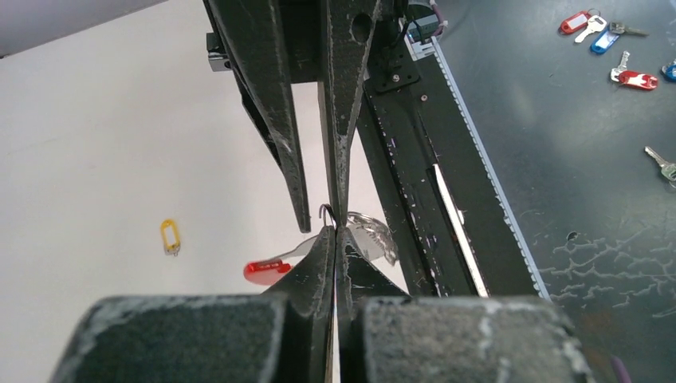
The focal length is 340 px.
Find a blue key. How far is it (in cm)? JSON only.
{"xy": [607, 39], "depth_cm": 49.8}
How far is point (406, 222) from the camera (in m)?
0.492
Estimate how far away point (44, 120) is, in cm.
62.4
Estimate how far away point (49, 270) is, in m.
0.540
